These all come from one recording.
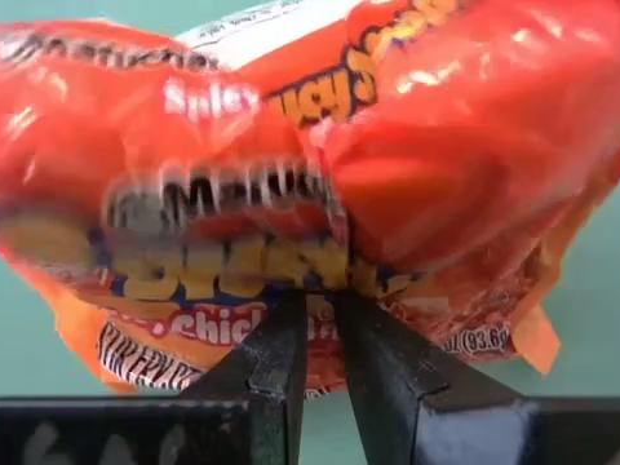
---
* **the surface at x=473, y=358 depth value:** 12 cm.
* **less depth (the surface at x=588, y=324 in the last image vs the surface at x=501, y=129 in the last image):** The surface at x=501, y=129 in the last image.
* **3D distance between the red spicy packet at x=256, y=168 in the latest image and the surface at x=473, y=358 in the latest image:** 9 cm.
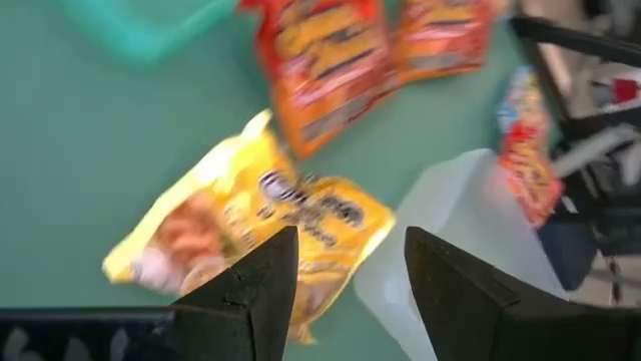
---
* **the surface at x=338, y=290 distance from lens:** 22 cm.
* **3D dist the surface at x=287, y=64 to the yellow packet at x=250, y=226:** 11 cm.
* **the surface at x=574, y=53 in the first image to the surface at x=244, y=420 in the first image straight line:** 8 cm.
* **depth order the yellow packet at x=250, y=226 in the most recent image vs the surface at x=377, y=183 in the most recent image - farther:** The surface at x=377, y=183 in the most recent image.
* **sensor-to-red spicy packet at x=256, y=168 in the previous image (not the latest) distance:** 8 cm.
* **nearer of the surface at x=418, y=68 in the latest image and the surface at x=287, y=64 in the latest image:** The surface at x=287, y=64 in the latest image.
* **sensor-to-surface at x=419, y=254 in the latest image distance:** 9 cm.
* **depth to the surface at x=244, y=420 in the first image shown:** 3 cm.
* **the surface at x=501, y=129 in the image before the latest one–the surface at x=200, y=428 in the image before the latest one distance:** 7 cm.
